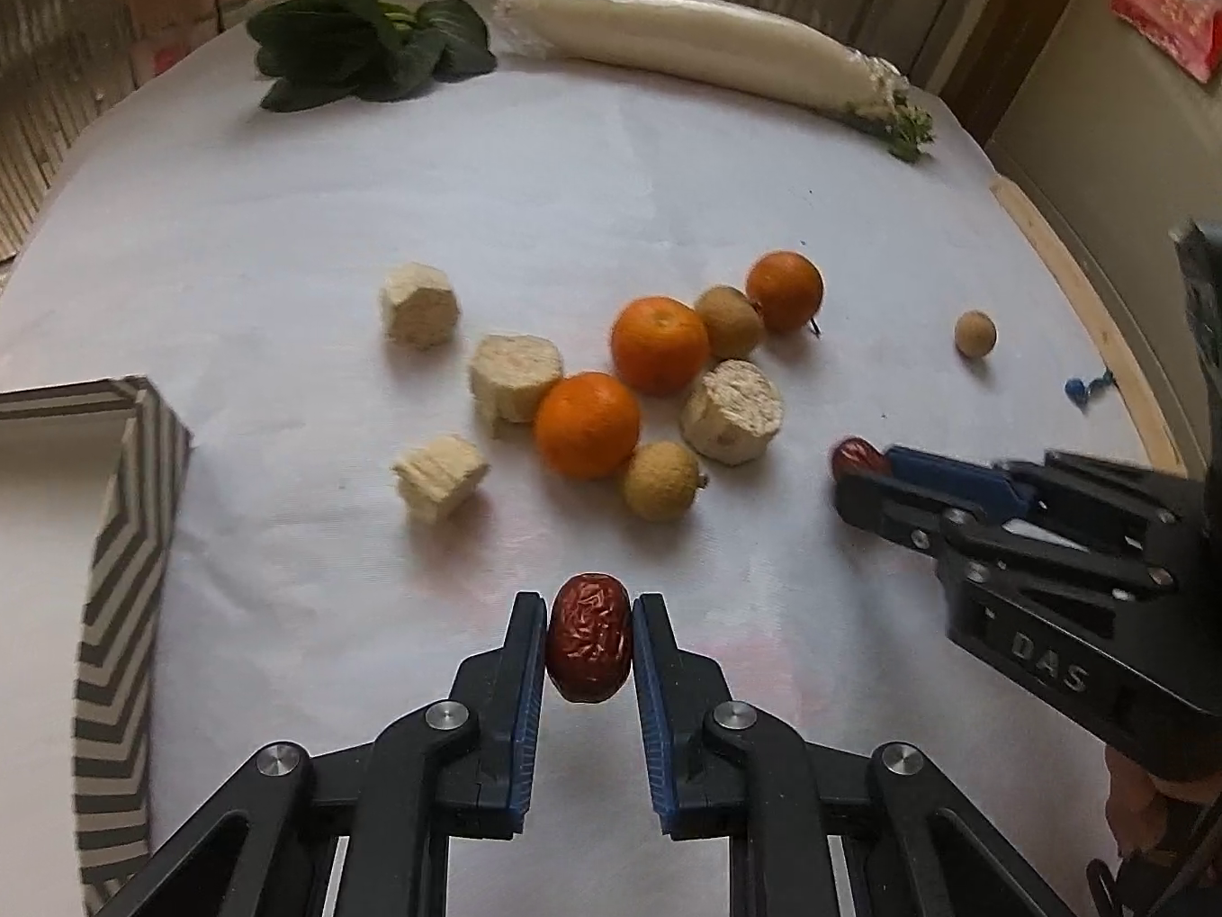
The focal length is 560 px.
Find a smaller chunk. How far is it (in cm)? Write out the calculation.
Pixel: (439, 475)
Edges: (404, 500), (478, 450)
Size in pixels = √((478 − 404)² + (500 − 450)²) = 89 px
Actual size ≈ 2.4 cm
Distance = focal length × actual size / size in pixels = 560 × 2.4 / 89 = 15.1 cm
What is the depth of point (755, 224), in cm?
24.6
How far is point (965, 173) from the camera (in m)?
0.35
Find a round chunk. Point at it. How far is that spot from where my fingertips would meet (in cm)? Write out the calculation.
Where the fingertips would meet: pixel (583, 625), depth ≈ 13.1 cm
Round chunk: pixel (734, 407), depth ≈ 16.9 cm
Forward = object depth − fingertip depth = 16.9 − 13.1 = 3.8 cm
Right of the fingertips ≈ 4.7 cm
Down from the fingertips ≈ -5.8 cm
Straight-line distance = √(forward² + right² + down²) = √(3.8² + 4.7² + (-5.8)²) = 8.4 cm
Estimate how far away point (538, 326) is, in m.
0.20
